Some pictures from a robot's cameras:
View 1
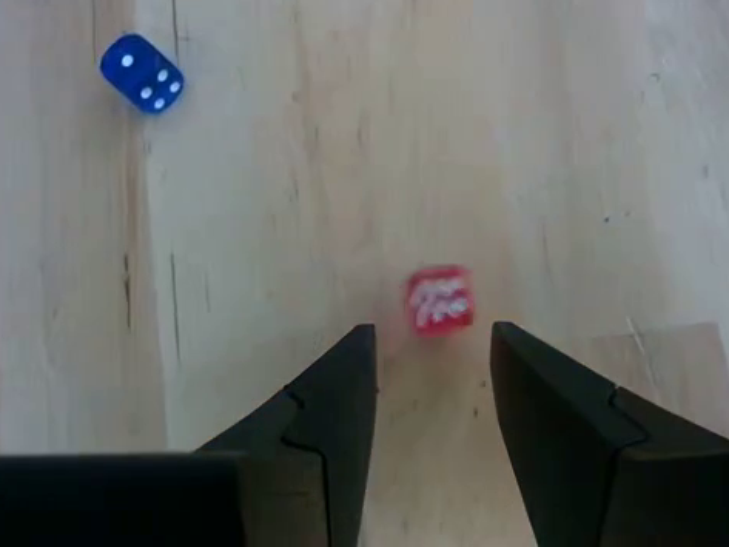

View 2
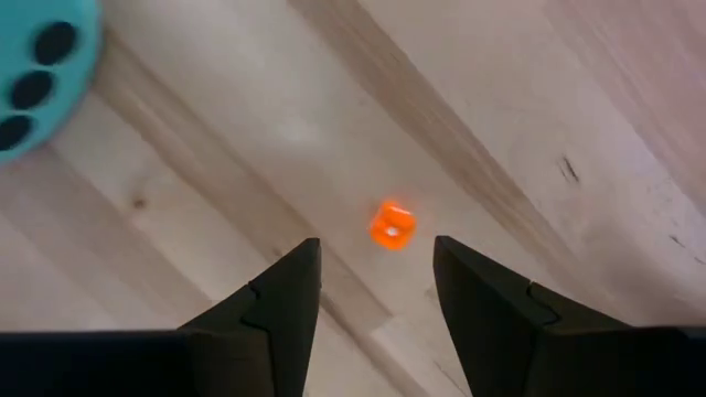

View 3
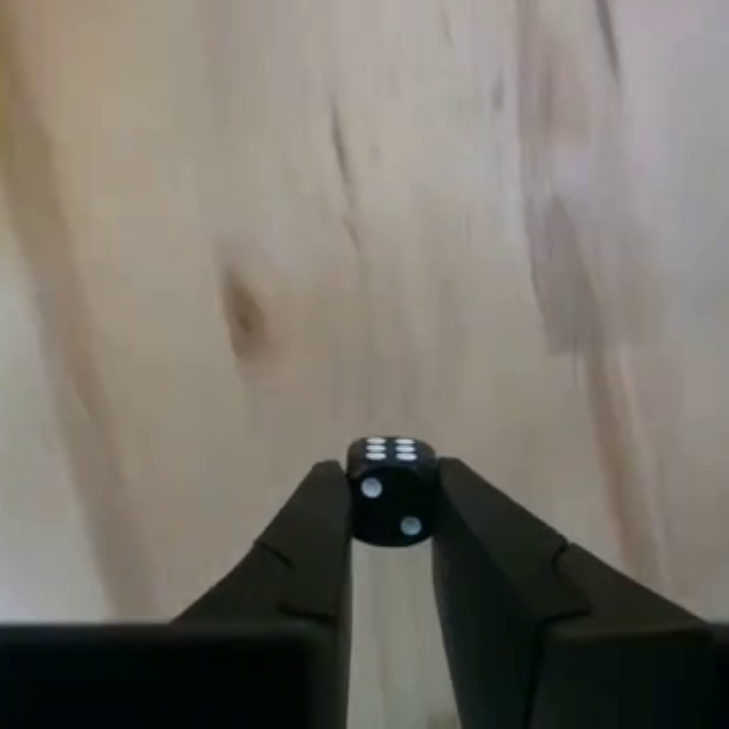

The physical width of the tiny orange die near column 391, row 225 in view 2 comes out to 0.018 m.
